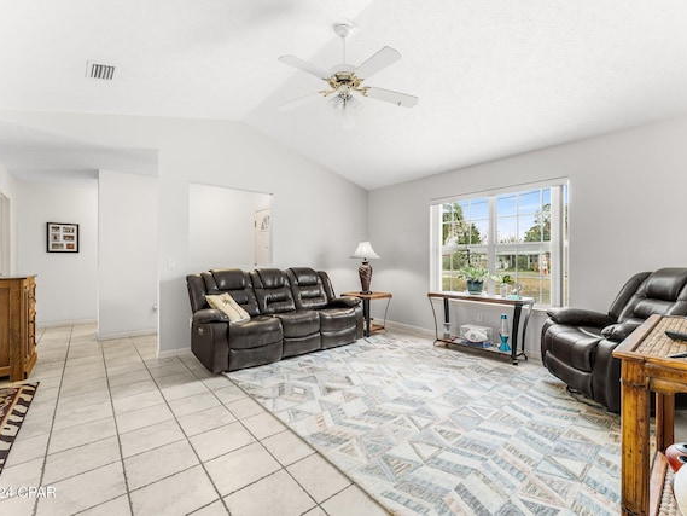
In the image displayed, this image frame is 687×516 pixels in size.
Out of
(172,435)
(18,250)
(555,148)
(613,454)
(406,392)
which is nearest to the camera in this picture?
(613,454)

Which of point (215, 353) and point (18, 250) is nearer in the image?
point (215, 353)

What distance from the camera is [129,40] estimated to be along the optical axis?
2.62 meters

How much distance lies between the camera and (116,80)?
316 centimetres

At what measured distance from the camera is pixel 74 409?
269 cm

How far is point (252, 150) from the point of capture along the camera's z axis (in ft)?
15.8

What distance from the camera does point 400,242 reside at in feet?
18.5

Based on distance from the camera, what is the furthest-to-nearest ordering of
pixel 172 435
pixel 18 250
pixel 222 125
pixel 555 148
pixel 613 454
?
pixel 18 250, pixel 222 125, pixel 555 148, pixel 172 435, pixel 613 454

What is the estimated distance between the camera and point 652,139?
3078 millimetres

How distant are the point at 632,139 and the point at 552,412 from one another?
2.72 metres

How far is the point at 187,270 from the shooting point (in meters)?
4.37

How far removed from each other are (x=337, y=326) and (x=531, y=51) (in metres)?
3.38

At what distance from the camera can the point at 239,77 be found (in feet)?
11.3

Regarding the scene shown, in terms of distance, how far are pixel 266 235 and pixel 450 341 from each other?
408cm

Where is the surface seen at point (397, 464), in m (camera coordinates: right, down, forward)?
(0.31, 1.17, 1.91)

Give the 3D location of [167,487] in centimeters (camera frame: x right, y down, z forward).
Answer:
(-90, 117, 177)

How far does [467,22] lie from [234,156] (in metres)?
3.26

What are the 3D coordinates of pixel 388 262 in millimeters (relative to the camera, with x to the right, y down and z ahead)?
(784, 85, 5843)

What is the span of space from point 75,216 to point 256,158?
371 centimetres

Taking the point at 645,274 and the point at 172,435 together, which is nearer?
the point at 172,435

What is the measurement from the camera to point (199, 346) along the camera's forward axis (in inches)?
144

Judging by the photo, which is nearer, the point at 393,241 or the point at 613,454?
the point at 613,454

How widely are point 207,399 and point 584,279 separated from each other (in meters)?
3.88
